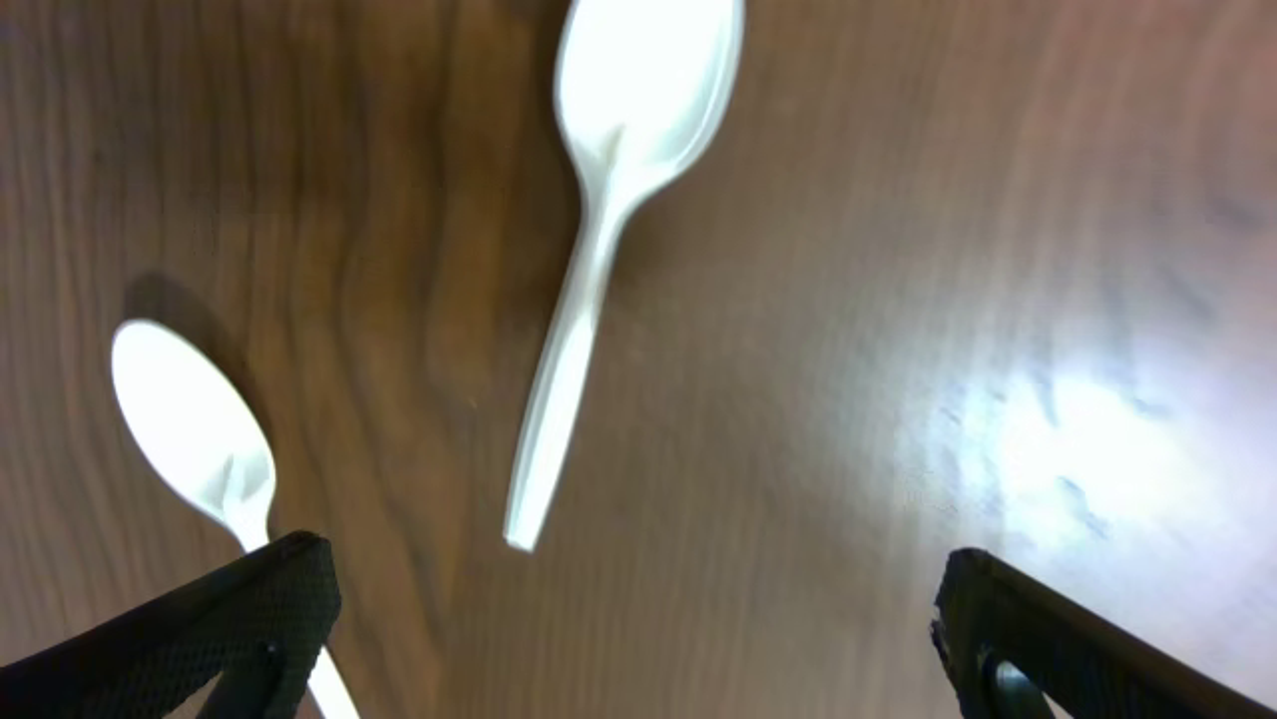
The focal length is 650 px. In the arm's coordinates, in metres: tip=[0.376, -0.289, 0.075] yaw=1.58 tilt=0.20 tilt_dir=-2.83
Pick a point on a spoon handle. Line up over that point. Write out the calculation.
Spoon handle: pixel (569, 342)
Spot straight below the gripper: (652, 411)
Gap right in the picture ~ -0.022 m
Gap up in the picture ~ 0.019 m
Picture right, in the arm's axes = (cos(yaw), sin(yaw)) = (cos(1.58), sin(1.58)) = (-0.009, 1.000)
Picture up, in the arm's axes = (-sin(yaw), cos(yaw)) = (-1.000, -0.009)
Move = gap right * picture right + gap up * picture up = -0.022 * (-0.009, 1.000) + 0.019 * (-1.000, -0.009) = (-0.019, -0.022) m
Target = tip + move = (0.376, -0.289) + (-0.019, -0.022) = (0.357, -0.311) m
Distance to move = sqrt((-0.019)**2 + (-0.022)**2) = 0.029 m
Lined up before the move (within 0.02 m)? 0.029 >= 0.02, so no
